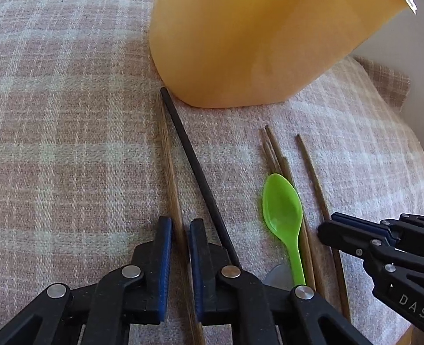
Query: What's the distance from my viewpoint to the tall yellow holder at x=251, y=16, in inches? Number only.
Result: 3.1
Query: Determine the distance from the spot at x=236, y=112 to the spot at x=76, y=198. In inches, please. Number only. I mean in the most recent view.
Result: 4.6
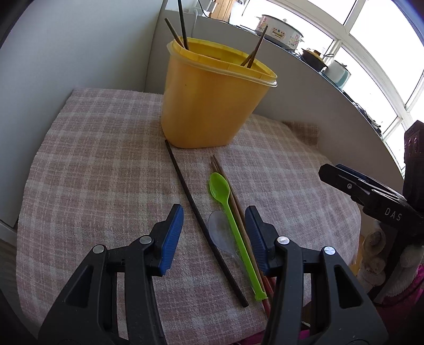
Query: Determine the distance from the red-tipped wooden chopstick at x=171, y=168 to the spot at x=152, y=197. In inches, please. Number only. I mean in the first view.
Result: 0.8
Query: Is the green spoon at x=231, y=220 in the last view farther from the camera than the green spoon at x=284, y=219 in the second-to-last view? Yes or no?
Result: yes
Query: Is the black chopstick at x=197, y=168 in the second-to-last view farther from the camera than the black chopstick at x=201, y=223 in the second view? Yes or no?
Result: no
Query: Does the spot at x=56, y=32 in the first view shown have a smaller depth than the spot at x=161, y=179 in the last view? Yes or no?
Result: yes
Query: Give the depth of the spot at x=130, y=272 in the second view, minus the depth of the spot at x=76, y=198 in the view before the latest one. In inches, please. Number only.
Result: -2.2
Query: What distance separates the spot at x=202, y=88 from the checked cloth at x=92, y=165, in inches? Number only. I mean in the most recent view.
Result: 6.5
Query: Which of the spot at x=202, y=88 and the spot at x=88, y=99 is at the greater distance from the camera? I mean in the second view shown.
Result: spot at x=88, y=99
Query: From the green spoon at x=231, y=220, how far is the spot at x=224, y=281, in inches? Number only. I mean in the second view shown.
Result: 2.9
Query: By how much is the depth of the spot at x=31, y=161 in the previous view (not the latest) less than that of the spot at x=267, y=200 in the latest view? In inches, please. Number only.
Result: 5.4
